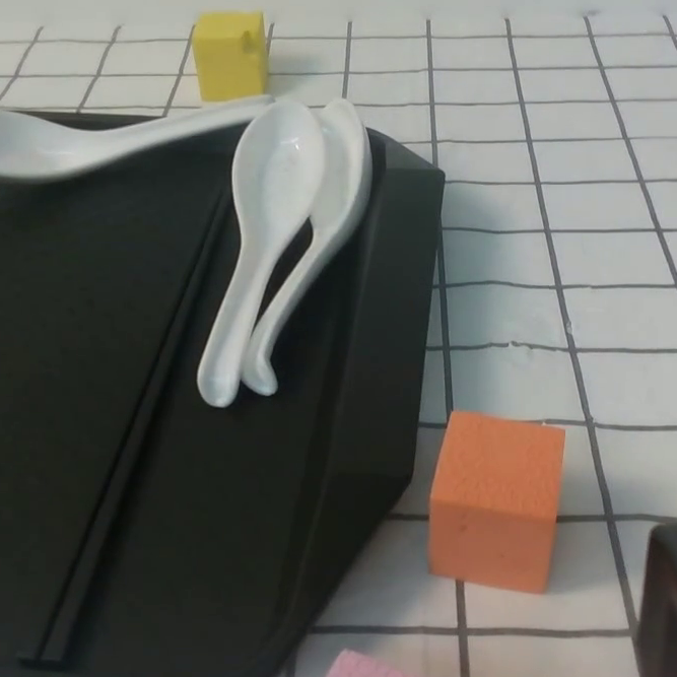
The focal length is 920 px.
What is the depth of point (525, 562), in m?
0.227
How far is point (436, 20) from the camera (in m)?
0.505
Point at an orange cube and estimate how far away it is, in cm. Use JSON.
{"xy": [496, 497], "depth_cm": 21.9}
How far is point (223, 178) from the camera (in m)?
0.386
